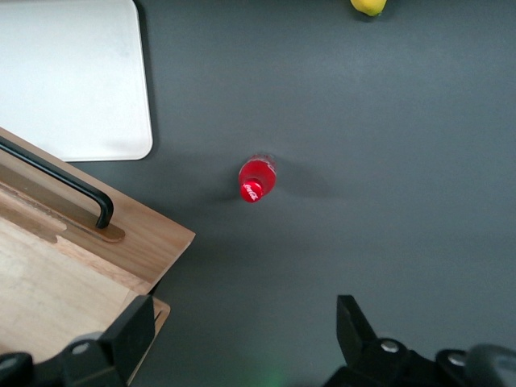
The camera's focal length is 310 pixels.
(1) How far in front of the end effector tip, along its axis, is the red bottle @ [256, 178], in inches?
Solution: 9.7in or so.
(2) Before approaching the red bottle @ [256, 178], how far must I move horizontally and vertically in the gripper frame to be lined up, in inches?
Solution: The gripper should go 0.1in right and 1.6in up.
